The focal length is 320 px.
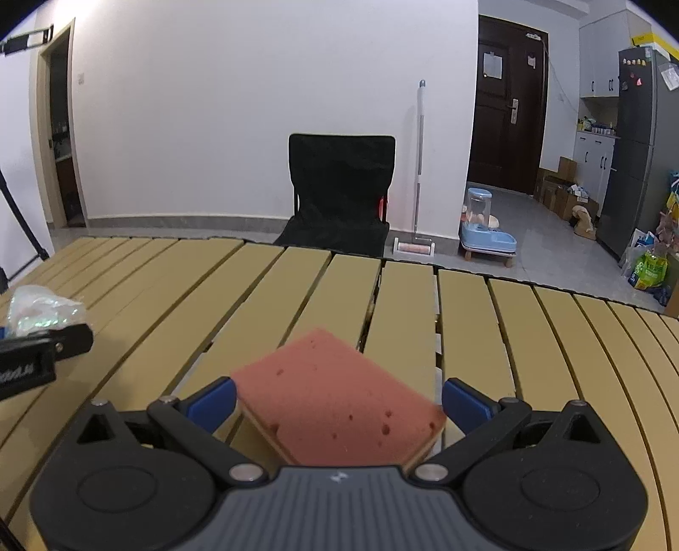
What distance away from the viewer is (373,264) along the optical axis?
1.157 feet

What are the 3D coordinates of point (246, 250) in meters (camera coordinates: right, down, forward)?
(-0.119, -0.071, 0.383)

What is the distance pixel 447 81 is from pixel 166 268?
1.389 meters

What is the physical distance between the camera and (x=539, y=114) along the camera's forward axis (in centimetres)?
257.6

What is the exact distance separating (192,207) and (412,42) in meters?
1.540

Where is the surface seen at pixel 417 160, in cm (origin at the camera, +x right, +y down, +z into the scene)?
(35.6, -67.8, 132.8)

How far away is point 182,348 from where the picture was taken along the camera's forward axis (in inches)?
9.06

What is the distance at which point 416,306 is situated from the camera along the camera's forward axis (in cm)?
28.6

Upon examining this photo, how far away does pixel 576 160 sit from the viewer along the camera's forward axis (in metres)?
2.614

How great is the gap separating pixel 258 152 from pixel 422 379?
159.6 centimetres

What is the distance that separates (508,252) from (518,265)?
151 mm

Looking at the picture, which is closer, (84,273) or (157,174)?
(84,273)

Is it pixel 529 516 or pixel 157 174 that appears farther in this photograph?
pixel 157 174

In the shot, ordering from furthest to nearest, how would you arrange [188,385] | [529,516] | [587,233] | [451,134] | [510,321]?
[587,233]
[451,134]
[510,321]
[188,385]
[529,516]

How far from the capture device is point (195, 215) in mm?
1750

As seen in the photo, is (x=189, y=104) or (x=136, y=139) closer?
(x=189, y=104)

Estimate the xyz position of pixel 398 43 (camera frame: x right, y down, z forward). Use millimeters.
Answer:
(258, -1183, 1027)

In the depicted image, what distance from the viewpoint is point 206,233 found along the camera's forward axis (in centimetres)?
176.6

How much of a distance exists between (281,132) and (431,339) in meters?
1.499

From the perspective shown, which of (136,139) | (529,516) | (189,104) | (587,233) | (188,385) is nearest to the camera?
(529,516)

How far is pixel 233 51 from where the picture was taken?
3.805 feet

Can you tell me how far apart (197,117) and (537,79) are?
3.530 metres

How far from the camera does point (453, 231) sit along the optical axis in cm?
147.3
